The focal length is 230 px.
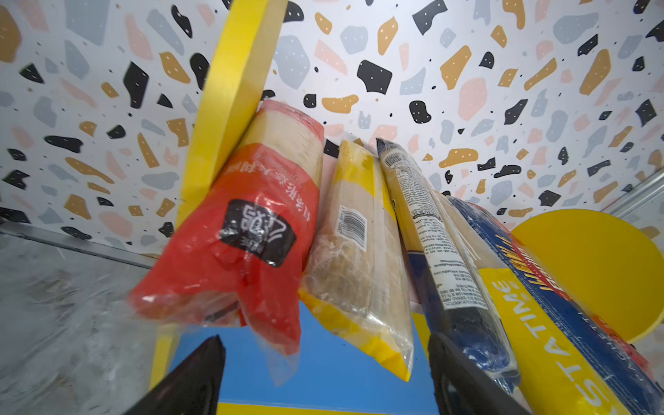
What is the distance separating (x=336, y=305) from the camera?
0.122m

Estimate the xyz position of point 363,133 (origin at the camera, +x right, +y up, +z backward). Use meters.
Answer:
(0.063, 0.141, -0.414)

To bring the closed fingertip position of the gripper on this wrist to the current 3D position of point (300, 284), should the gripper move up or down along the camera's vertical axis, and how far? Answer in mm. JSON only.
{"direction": "up", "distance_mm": 19}

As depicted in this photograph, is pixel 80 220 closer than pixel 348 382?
No

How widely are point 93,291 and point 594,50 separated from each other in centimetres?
93.2

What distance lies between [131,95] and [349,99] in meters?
0.325

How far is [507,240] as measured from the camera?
31.3cm

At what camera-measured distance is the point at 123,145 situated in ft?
1.253

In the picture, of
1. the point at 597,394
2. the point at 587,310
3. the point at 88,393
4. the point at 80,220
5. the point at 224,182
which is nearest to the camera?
the point at 224,182

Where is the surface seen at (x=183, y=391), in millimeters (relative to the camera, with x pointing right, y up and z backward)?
(-42, -47, -68)

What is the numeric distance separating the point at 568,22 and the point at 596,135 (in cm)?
23.0

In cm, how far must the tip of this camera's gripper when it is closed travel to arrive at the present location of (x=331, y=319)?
3.1

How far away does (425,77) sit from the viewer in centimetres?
37.0

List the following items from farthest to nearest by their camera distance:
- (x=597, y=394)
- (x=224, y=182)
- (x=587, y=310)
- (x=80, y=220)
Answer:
(x=80, y=220) > (x=587, y=310) > (x=597, y=394) > (x=224, y=182)

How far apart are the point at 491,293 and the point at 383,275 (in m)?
0.147

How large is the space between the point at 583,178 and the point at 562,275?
29.8cm

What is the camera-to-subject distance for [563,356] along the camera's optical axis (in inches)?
7.21

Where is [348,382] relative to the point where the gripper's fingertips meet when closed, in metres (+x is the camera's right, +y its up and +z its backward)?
(0.037, -0.210, -0.302)

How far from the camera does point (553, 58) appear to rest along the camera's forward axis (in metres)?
0.370

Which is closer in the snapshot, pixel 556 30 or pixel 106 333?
pixel 556 30

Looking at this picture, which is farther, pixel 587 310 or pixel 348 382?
pixel 348 382

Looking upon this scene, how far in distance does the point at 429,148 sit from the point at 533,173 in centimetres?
24.8

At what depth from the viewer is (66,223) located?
0.459 metres

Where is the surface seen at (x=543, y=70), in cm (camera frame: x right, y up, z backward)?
(35.2, 22.6, -37.9)

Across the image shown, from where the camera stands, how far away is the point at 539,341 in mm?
191

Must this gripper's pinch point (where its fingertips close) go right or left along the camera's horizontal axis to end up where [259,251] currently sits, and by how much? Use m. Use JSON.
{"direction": "left", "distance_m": 0.030}

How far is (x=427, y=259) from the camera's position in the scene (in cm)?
20.0
